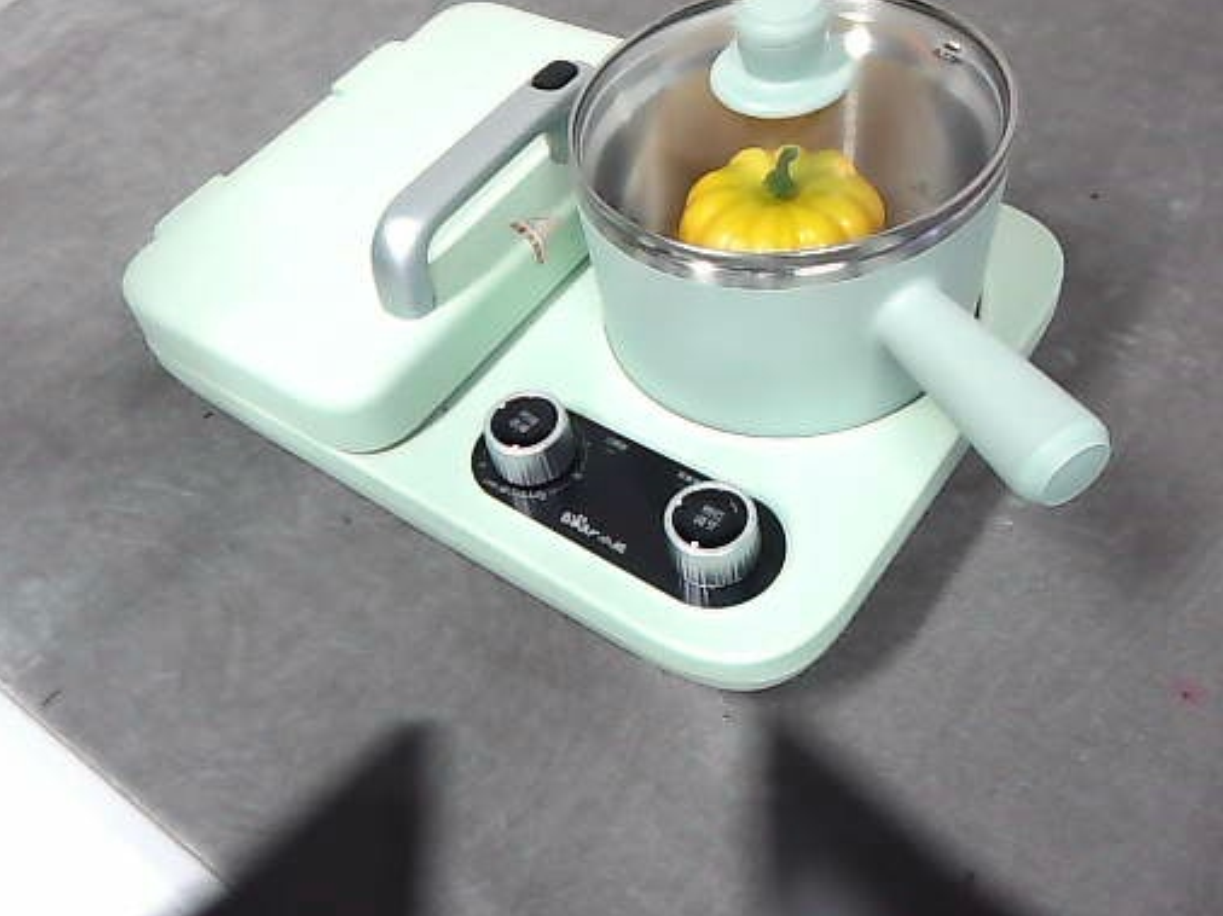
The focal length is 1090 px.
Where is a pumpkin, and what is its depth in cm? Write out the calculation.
Location: (784, 204)
Edges: (687, 199), (883, 199)
Size in the image = 883 − 687 = 196 px
Real size ≈ 7.5 cm
Distance from the camera = focal length × real size / size in the image = 1090 × 7.5 / 196 = 41.7 cm
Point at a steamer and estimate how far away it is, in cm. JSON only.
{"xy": [774, 339], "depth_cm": 37.5}
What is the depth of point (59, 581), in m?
0.50
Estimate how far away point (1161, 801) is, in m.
0.37
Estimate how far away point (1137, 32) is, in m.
0.62
